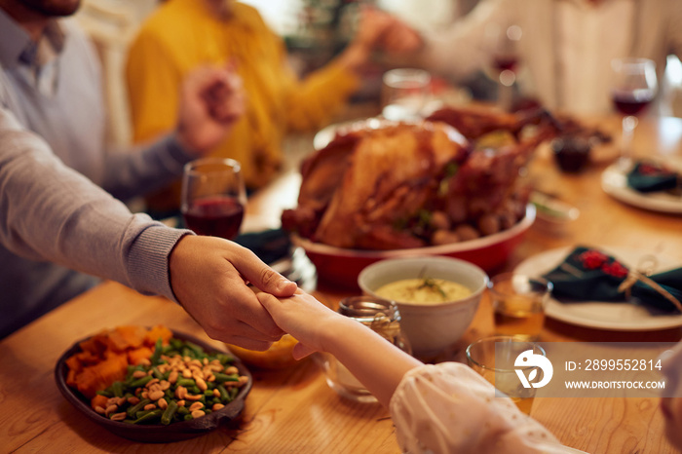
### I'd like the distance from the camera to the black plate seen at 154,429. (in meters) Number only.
0.95

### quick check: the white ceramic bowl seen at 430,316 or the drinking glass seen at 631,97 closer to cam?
white ceramic bowl

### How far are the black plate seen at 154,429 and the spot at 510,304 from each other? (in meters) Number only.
0.47

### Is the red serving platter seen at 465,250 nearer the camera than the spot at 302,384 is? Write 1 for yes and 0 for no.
0

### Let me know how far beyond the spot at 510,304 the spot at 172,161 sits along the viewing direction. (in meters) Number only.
0.65

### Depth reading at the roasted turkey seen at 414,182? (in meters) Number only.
1.31

